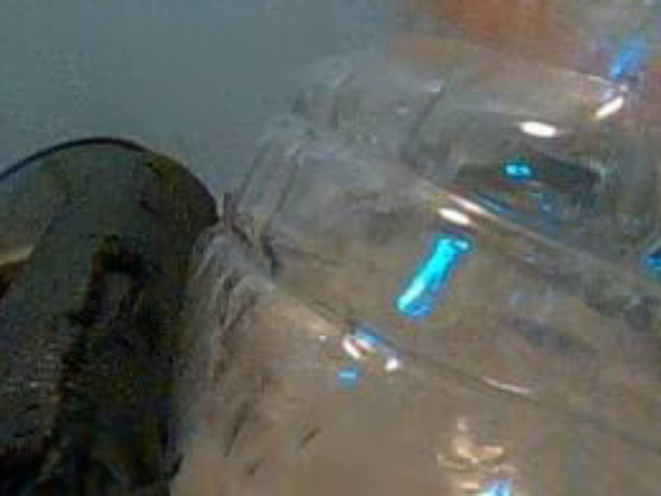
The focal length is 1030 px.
The bottle at x=580, y=263 appears at a camera distance of 6.7 cm.
The picture puts point x=624, y=130 at a depth of 6.6 cm.
Relative to the camera, point x=639, y=253 sits at a depth of 6.8 cm.
In the real scene, point x=624, y=130 and the bottle at x=580, y=263 are separated by 0.9 cm, point to point.
Looking through the camera, point x=524, y=270 is about 6.8 cm away.
